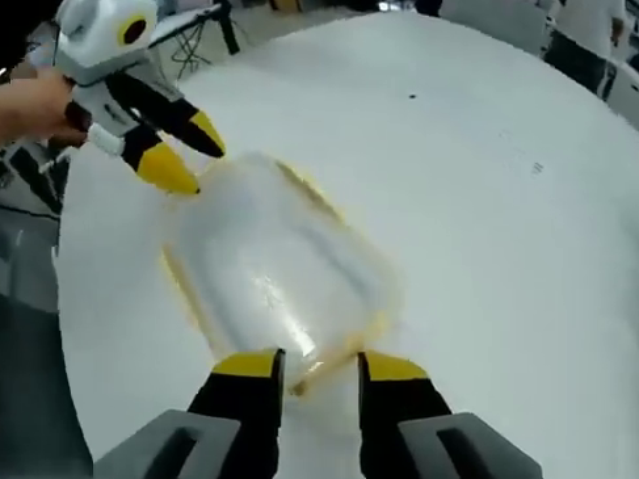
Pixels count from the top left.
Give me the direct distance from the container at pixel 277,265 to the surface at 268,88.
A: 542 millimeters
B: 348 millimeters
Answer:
B
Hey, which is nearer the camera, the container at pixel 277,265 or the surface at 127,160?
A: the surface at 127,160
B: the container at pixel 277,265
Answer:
A
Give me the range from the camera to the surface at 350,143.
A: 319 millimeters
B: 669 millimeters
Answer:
A
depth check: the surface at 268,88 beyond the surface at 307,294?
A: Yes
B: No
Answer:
A
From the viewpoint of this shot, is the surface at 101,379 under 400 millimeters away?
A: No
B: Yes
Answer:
B
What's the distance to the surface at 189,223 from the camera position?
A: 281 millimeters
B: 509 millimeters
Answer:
A
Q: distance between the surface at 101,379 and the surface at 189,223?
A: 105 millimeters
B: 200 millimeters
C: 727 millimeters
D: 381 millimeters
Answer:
B
